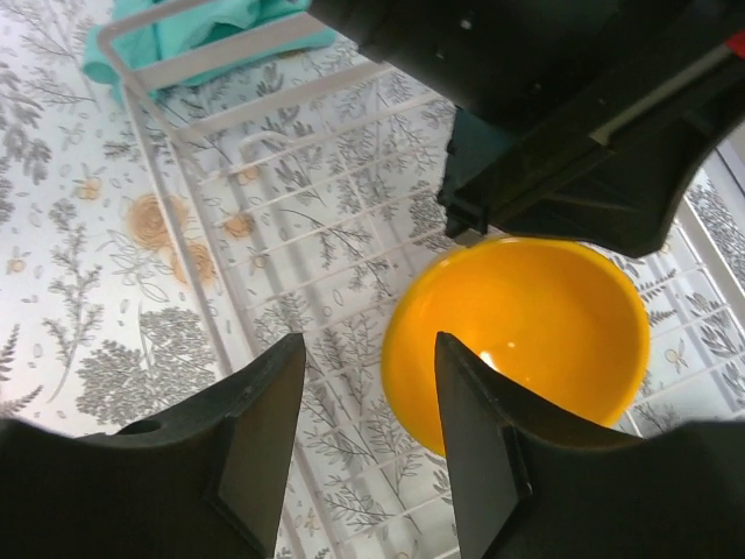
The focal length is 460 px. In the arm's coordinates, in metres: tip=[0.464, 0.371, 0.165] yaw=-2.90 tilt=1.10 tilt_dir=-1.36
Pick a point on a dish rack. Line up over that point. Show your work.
Dish rack: at (317, 227)
Where the gripper would land: (360, 365)
Error right in the picture ≈ -0.030 m
Error up in the picture ≈ 0.091 m
Picture right, in the arm's axes = (cos(yaw), sin(yaw)) = (cos(-2.90), sin(-2.90)) = (-0.971, -0.239)
Picture up, in the arm's axes = (-sin(yaw), cos(yaw)) = (0.239, -0.971)
Move = error right × picture right + error up × picture up = -0.030 × (-0.971, -0.239) + 0.091 × (0.239, -0.971) = (0.051, -0.081) m
Goal = tip + move = (0.464, 0.371) + (0.051, -0.081) = (0.515, 0.290) m
Distance to move = √(0.051² + (-0.081)²) = 0.096 m
Lined up already (within 0.02 m)? 0.096 ≥ 0.02, so no
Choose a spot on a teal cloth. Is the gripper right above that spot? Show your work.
Teal cloth: at (179, 34)
Where the gripper would land: (360, 365)
Error right in the picture ≈ -0.120 m
Error up in the picture ≈ 0.208 m
Picture right, in the arm's axes = (cos(yaw), sin(yaw)) = (cos(-2.90), sin(-2.90)) = (-0.971, -0.239)
Picture up, in the arm's axes = (-sin(yaw), cos(yaw)) = (0.239, -0.971)
Move = error right × picture right + error up × picture up = -0.120 × (-0.971, -0.239) + 0.208 × (0.239, -0.971) = (0.166, -0.173) m
Goal = tip + move = (0.464, 0.371) + (0.166, -0.173) = (0.630, 0.198) m
Distance to move = √(0.166² + (-0.173)²) = 0.240 m
Lined up (within 0.02 m)? 0.240 ≥ 0.02, so no
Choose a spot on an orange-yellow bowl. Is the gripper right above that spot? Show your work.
Orange-yellow bowl: at (547, 309)
Where the gripper would land: (360, 365)
Error right in the picture ≈ 0.087 m
Error up in the picture ≈ 0.023 m
Picture right, in the arm's axes = (cos(yaw), sin(yaw)) = (cos(-2.90), sin(-2.90)) = (-0.971, -0.239)
Picture up, in the arm's axes = (-sin(yaw), cos(yaw)) = (0.239, -0.971)
Move = error right × picture right + error up × picture up = 0.087 × (-0.971, -0.239) + 0.023 × (0.239, -0.971) = (-0.079, -0.043) m
Goal = tip + move = (0.464, 0.371) + (-0.079, -0.043) = (0.385, 0.328) m
Distance to move = √((-0.079)² + (-0.043)²) = 0.090 m
Lined up (within 0.02 m)? 0.090 ≥ 0.02, so no
